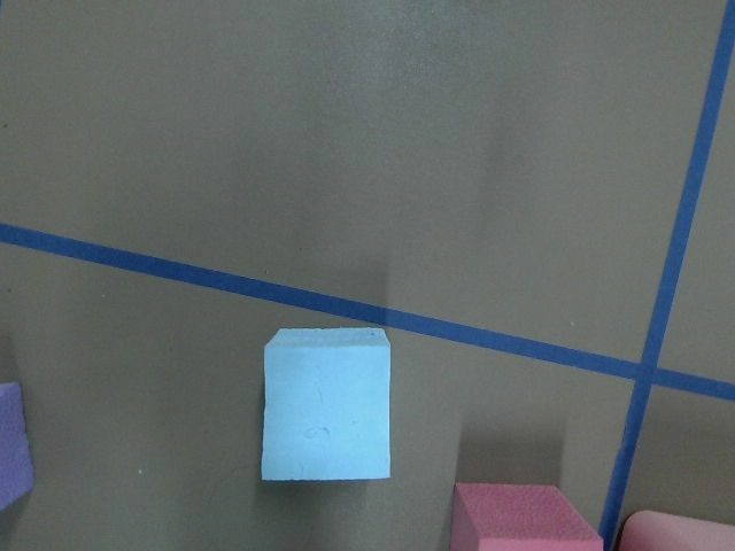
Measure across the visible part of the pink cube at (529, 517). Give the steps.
True size ~ 6.7 cm
Edges: (453, 517), (581, 517)
Apparent size = 581 - 453 = 128 px
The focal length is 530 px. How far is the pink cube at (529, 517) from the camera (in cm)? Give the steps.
Distance = focal length * true size / apparent size = 530 * 6.7 / 128 = 27.7 cm
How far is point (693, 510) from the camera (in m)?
0.315
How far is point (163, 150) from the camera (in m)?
0.289
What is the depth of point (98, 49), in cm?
28.5
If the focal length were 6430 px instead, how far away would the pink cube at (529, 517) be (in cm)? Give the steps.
Distance = focal length * true size / apparent size = 6430 * 6.7 / 128 = 336.6 cm
